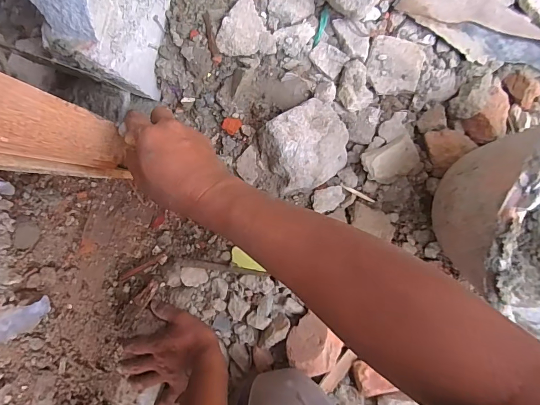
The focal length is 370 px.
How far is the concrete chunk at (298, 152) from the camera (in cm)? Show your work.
Opposite edges: (269, 168), (346, 127)
Physical span ≈ 12.0 cm
Span in pixels = √((346 − 269)² + (168 − 127)²) = 87 px
Depth = focal length × physical span ÷ span in pixels = 370 × 12.0 ÷ 87 = 51.0 cm
